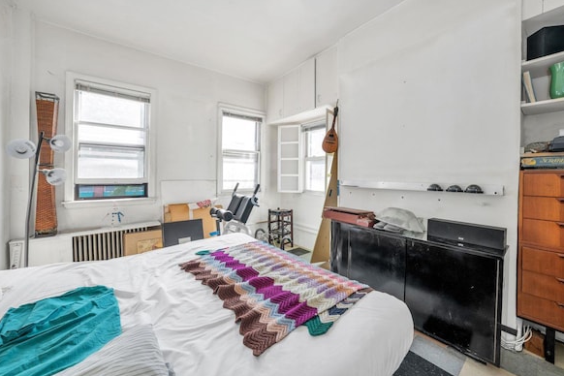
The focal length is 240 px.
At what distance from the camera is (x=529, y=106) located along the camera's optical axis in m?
1.80

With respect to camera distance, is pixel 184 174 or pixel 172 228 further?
pixel 184 174

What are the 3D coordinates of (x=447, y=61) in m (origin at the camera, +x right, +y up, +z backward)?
(1.54, 1.18, -2.21)

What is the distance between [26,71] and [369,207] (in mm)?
4246

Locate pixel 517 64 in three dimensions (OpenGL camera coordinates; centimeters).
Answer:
(181, 96, -184)

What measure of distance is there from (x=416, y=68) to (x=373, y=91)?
1.54 ft

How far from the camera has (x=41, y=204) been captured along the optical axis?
265cm

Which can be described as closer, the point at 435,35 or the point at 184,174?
the point at 435,35

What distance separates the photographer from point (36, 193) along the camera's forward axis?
2637mm

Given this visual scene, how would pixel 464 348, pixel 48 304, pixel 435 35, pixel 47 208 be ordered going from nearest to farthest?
pixel 48 304 → pixel 464 348 → pixel 435 35 → pixel 47 208

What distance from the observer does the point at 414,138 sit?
246cm

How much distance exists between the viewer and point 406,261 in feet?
6.86

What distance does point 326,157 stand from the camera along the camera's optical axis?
3.79 meters

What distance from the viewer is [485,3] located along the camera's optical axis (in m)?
1.99

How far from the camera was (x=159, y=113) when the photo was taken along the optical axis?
3.46m

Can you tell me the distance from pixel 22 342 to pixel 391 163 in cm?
296

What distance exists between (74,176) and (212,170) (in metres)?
1.83

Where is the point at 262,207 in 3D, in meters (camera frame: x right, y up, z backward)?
(-0.40, -0.38, -4.64)

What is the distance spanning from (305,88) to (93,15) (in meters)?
2.82

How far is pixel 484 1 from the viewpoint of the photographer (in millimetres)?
1990

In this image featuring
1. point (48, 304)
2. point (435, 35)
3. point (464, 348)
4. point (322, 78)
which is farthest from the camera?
point (322, 78)

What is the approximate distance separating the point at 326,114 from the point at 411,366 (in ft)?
9.93
